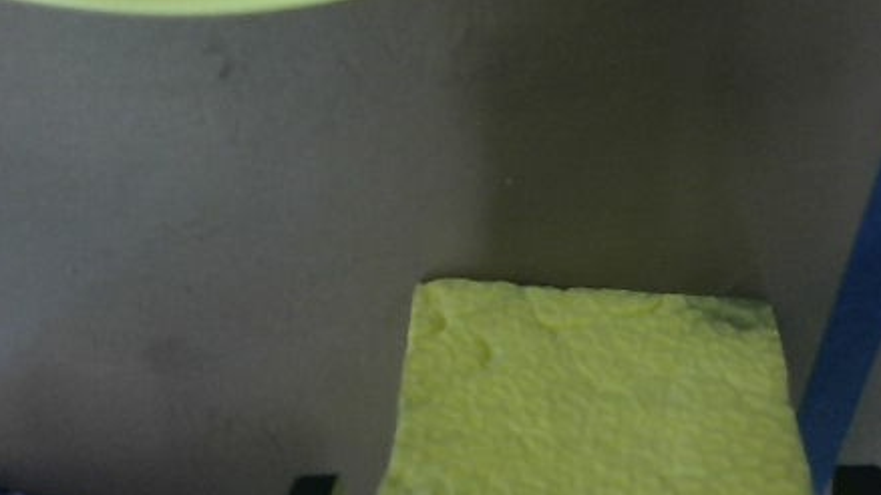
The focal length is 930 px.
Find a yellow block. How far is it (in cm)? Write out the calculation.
Location: (596, 463)
Edge pixels: (391, 459), (805, 459)
Span in pixels = 805 − 391 = 414 px
True span ≈ 5.7 cm
Distance = focal length × true span / span in pixels = 930 × 5.7 / 414 = 12.8 cm
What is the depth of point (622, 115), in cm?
13.8
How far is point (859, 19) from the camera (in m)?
0.128
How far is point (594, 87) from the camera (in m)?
0.136
